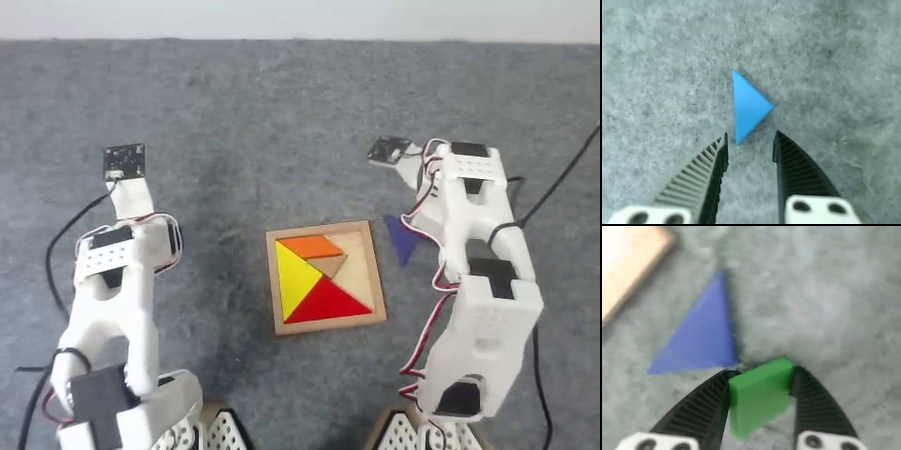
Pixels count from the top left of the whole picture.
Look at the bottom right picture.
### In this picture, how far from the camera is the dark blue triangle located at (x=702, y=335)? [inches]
approximately 4.5in

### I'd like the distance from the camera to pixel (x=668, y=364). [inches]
approximately 4.8in

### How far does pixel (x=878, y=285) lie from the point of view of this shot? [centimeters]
approximately 10.9cm

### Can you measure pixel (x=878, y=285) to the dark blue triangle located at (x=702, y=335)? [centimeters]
approximately 9.5cm

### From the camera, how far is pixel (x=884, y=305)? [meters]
approximately 0.114m

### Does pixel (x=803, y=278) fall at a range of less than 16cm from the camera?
yes

